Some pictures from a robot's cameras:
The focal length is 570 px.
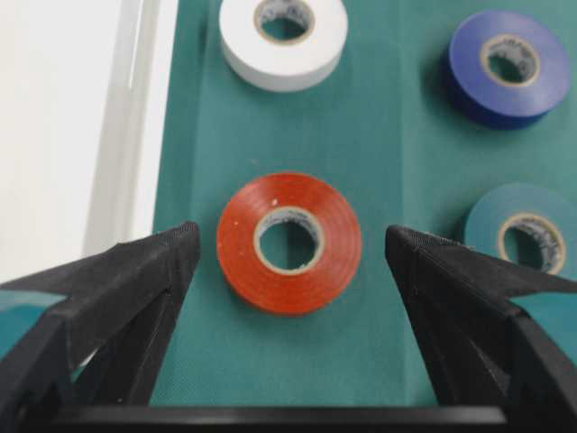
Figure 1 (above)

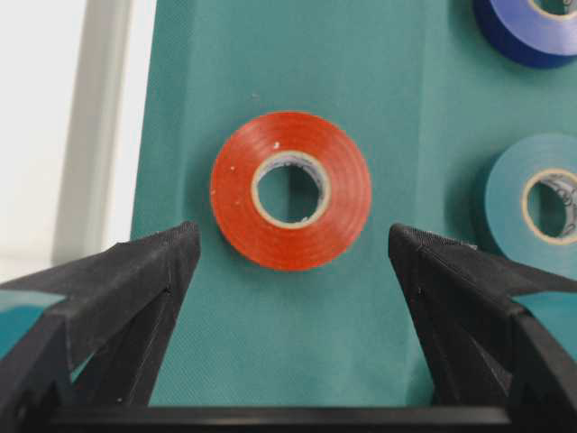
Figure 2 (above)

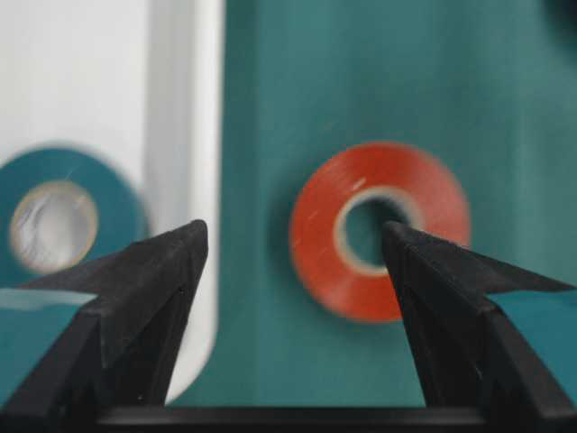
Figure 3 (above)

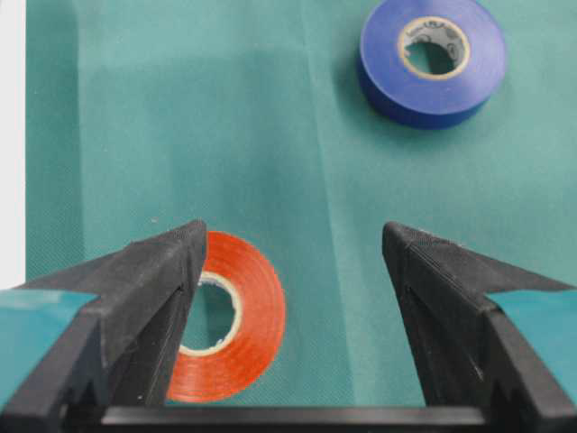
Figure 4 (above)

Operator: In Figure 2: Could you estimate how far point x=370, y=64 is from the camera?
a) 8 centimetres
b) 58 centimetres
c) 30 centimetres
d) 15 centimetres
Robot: c
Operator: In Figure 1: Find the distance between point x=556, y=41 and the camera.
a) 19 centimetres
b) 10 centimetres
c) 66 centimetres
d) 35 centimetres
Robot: d
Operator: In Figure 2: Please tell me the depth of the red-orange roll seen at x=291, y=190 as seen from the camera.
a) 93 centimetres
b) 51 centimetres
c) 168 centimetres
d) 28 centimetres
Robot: d
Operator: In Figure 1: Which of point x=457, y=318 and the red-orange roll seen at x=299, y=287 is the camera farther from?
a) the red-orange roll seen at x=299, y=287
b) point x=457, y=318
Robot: a
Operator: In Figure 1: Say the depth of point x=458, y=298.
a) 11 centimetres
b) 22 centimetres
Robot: a
